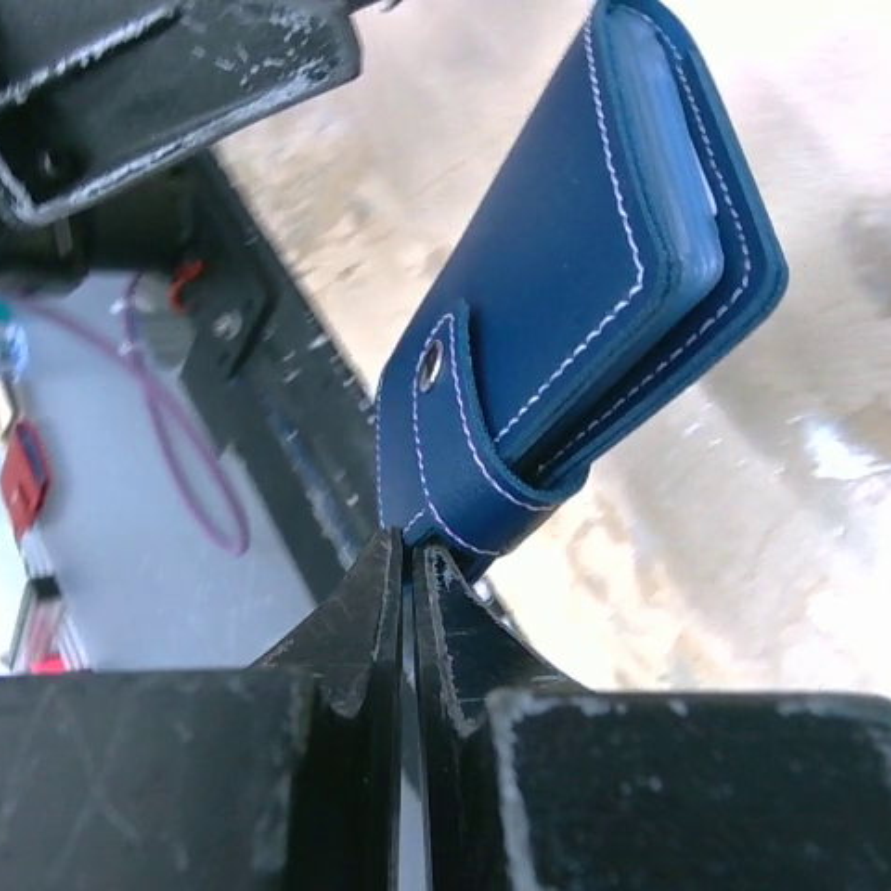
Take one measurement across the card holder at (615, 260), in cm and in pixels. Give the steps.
Real size ≈ 7.7 cm
Edges: (456, 550), (718, 97)
Size in the image = √((718 - 456)² + (550 - 97)²) = 523 px
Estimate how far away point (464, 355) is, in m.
0.122
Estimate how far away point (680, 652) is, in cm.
24.3
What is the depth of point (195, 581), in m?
0.493
